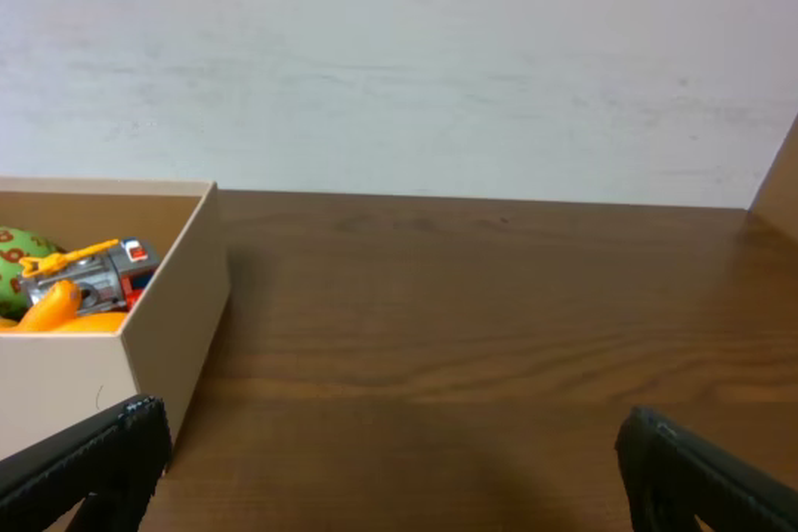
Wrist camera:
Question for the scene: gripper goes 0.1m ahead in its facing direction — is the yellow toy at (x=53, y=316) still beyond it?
yes
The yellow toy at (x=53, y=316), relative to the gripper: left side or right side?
left
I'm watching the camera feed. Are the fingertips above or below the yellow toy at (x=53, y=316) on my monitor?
below
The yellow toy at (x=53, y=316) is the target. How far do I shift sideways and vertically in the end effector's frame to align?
left: 0.197m / down: 0.073m
